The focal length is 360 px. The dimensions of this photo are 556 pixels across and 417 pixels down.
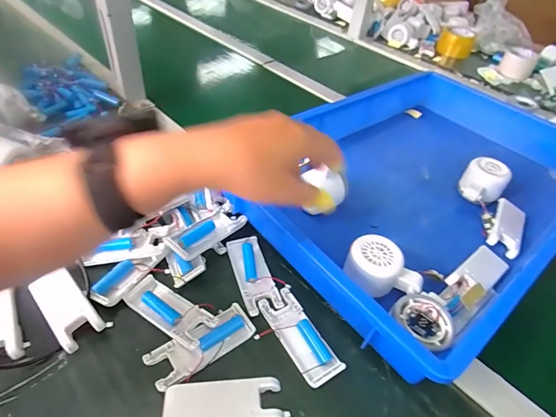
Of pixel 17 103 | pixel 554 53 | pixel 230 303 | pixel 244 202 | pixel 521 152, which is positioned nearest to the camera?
pixel 230 303

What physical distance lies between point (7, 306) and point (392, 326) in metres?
0.36

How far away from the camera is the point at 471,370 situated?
36.8 centimetres

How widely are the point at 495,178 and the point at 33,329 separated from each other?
0.62 m

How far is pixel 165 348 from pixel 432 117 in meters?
0.65

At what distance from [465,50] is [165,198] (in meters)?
1.04

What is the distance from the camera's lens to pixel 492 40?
101.3cm

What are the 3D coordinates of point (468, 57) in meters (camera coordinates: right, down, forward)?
(0.529, -0.420, 1.003)

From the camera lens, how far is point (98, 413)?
31.8 cm

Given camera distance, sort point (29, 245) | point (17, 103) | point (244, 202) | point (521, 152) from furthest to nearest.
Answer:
point (521, 152) > point (17, 103) > point (244, 202) > point (29, 245)

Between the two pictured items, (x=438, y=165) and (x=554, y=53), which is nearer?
(x=438, y=165)

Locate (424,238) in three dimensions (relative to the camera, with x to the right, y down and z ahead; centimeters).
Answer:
(20.2, 4.2, 49.9)

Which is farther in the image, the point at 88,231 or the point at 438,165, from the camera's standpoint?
the point at 438,165

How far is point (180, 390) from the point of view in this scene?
0.33 metres

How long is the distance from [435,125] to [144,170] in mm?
634

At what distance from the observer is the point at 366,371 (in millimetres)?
366

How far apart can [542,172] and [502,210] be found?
0.19 metres

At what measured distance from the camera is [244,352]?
372mm

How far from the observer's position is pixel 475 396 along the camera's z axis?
1.172 feet

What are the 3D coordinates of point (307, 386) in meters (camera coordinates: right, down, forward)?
(0.028, 0.173, 0.351)

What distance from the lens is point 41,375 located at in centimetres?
33.6

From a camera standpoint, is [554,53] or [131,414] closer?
[131,414]

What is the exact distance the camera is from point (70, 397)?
32.6cm
